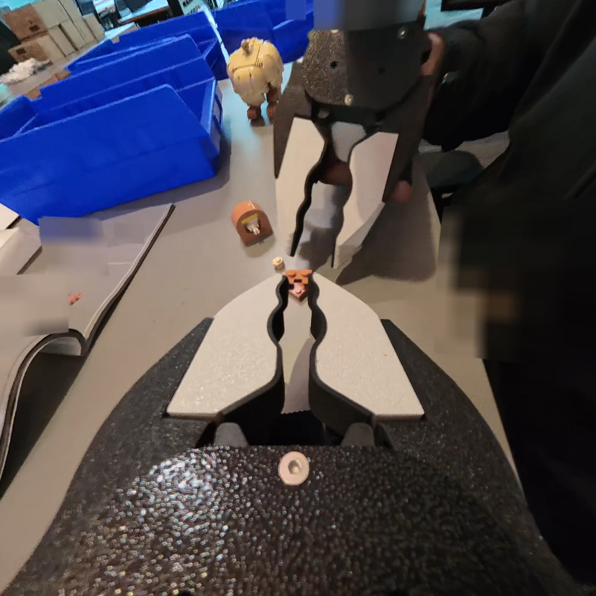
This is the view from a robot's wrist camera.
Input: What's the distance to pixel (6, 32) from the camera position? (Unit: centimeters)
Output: 187.9cm
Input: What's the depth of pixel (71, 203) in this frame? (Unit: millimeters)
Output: 328mm
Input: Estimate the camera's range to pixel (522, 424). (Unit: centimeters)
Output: 19.4cm
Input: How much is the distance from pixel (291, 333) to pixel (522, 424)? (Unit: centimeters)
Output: 19.4cm
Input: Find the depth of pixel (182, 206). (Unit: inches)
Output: 12.2in
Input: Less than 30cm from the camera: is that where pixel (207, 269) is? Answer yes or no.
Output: Yes
